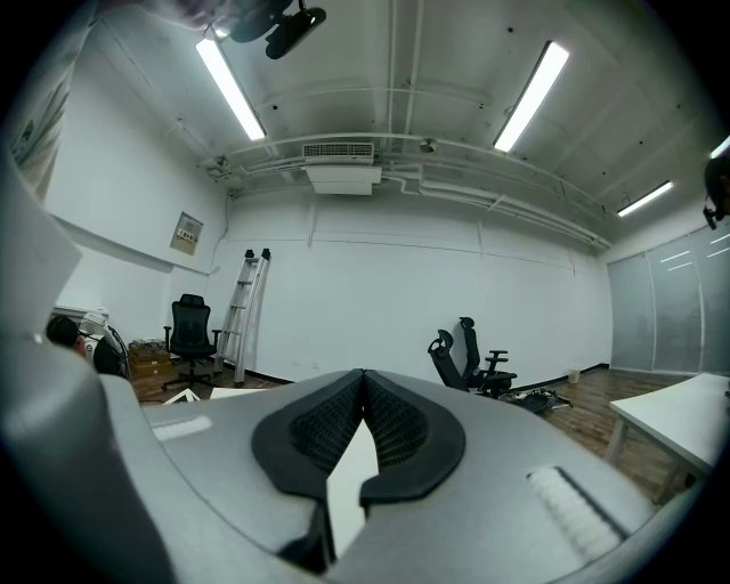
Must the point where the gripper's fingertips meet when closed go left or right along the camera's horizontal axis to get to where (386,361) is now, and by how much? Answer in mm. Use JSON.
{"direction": "right", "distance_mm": 485}

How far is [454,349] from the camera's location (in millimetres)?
2940

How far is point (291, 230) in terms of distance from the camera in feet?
12.192

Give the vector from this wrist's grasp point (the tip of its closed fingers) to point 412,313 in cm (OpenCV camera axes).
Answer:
(98.1, 37.7, 304.1)

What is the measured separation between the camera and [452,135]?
103.56 inches

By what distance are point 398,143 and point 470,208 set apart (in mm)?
2204

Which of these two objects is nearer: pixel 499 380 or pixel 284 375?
pixel 499 380

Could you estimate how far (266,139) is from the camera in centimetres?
263.1

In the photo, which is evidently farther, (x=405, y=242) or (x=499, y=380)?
(x=405, y=242)

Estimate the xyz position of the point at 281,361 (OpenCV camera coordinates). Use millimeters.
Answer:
(-1524, 1392, 3140)

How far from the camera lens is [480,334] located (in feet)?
9.681

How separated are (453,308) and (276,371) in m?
3.632

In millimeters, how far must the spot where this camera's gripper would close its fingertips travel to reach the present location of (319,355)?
3305

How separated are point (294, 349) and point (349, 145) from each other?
3.747 m

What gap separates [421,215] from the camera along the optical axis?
3570mm

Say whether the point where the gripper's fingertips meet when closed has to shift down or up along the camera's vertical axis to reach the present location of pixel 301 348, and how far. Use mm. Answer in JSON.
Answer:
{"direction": "down", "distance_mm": 1063}

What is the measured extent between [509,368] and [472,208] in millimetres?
3641

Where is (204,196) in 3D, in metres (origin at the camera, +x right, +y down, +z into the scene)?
(-3.691, -2.225, 3.103)

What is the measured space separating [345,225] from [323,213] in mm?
611

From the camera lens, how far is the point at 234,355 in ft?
10.373

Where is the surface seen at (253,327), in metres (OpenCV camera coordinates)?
(-2.202, 0.798, 3.319)

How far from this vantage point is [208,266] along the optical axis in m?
3.577

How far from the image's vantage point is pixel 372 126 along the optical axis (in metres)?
2.551

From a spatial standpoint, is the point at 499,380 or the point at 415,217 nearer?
the point at 499,380

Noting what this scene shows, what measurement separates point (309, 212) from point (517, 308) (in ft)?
16.541
